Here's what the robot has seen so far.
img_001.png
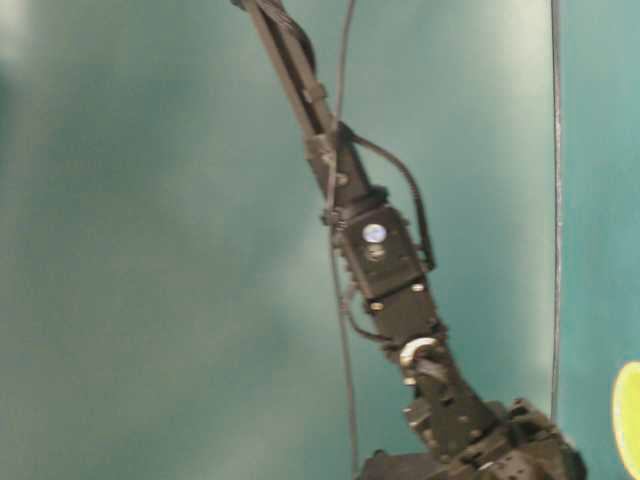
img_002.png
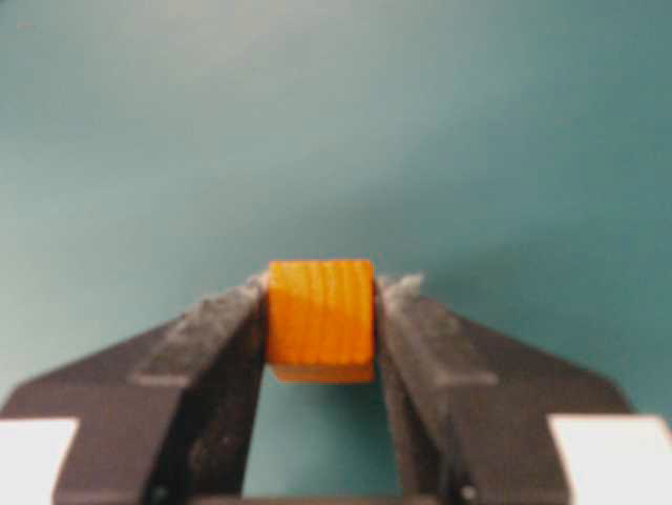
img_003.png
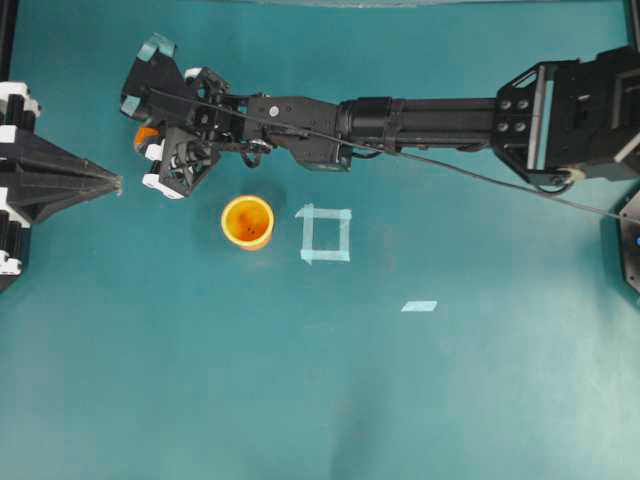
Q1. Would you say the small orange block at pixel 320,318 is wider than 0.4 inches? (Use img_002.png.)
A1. Yep

